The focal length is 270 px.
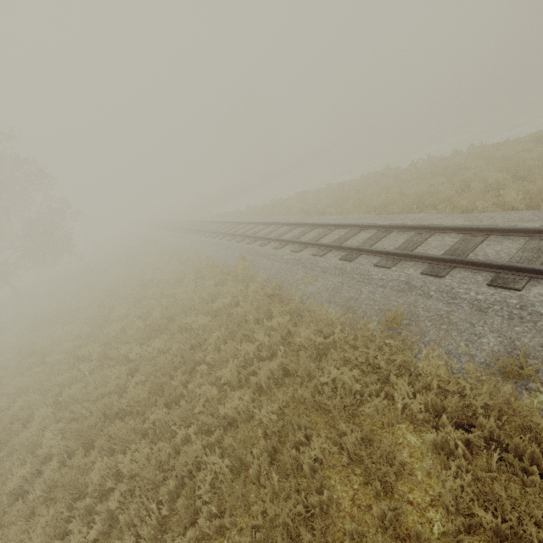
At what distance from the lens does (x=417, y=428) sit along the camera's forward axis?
3.91 m

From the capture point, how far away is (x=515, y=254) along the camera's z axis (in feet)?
17.5

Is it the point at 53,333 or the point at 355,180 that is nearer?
the point at 53,333

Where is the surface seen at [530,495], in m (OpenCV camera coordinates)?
(2.80, 2.41, 2.93)

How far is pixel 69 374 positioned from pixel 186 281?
520 cm

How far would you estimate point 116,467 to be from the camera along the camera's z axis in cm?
483

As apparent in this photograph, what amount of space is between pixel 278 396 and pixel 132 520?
9.03ft

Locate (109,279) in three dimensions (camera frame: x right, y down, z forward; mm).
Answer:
(-11539, 572, 19281)

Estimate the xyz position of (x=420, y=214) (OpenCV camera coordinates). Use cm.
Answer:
(514, -198, 937)

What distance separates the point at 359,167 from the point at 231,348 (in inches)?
1075

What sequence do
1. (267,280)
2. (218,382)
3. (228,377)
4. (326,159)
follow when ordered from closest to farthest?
(228,377), (218,382), (267,280), (326,159)

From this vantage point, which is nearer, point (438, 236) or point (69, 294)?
point (438, 236)

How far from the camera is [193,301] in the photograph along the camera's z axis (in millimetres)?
10617

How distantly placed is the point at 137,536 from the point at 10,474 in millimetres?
3991

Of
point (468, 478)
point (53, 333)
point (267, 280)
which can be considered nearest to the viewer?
point (468, 478)

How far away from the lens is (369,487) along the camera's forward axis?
3490 millimetres

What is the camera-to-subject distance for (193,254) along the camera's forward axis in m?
16.3

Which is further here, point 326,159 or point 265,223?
point 326,159

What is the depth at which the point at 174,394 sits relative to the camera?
5.90 meters

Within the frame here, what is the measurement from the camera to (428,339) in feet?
15.1
